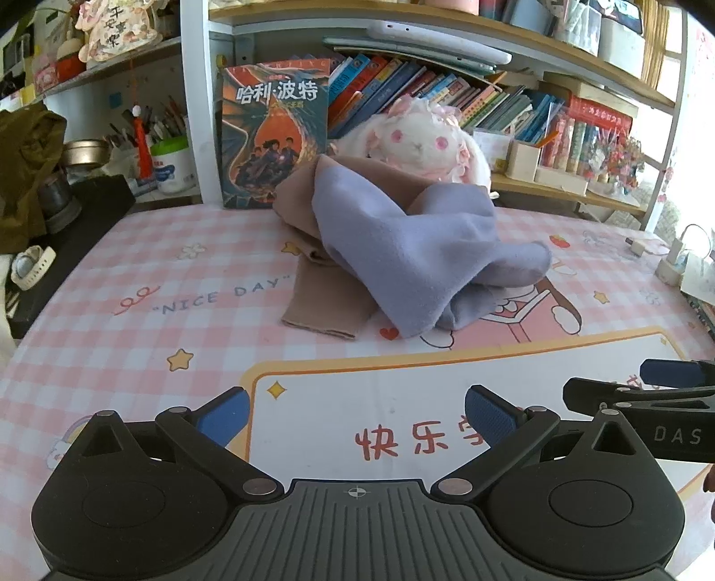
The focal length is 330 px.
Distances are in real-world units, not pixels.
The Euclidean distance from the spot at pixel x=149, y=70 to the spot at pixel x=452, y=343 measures 87.3cm.
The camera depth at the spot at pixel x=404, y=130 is 39.8cm.
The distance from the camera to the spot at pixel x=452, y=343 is 28.8cm.
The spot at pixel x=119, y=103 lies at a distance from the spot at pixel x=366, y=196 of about 78.9cm.
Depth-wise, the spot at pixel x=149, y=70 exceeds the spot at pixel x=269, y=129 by 11.4cm.
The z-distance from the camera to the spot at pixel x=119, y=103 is 56.5cm.
